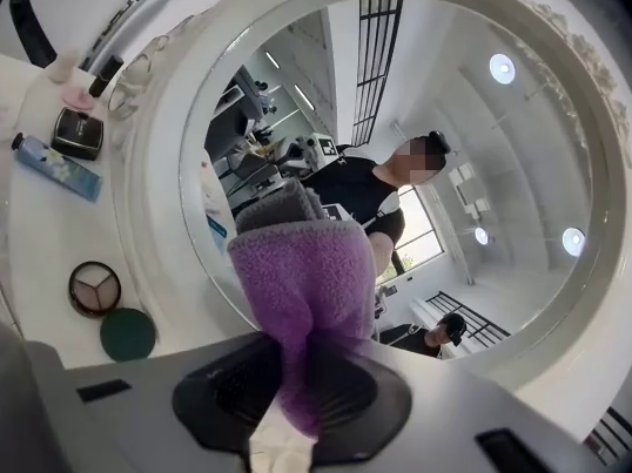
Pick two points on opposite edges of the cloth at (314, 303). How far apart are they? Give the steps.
True size ≈ 7.1 cm
Opposite edges: (258, 323), (374, 283)
Size in pixels = √((374 - 258)² + (323 - 283)²) = 123 px
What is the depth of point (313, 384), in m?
0.089
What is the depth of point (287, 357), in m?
0.091
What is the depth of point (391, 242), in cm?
53.2
